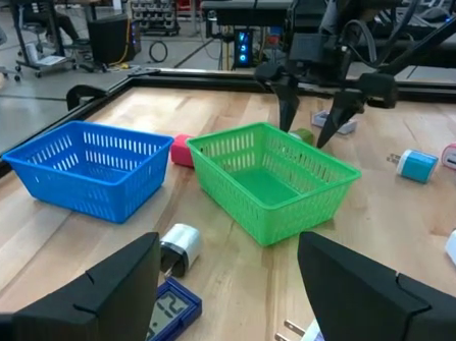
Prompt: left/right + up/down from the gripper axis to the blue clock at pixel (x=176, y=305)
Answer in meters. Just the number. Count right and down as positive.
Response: [-0.028, 0.103]

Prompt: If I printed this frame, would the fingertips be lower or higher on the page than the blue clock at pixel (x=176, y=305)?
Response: Higher

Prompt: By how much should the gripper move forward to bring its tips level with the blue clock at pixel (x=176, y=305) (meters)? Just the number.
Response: 0.093

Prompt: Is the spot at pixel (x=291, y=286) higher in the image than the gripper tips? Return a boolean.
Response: False

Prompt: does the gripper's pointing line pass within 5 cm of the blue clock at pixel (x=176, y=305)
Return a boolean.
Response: False

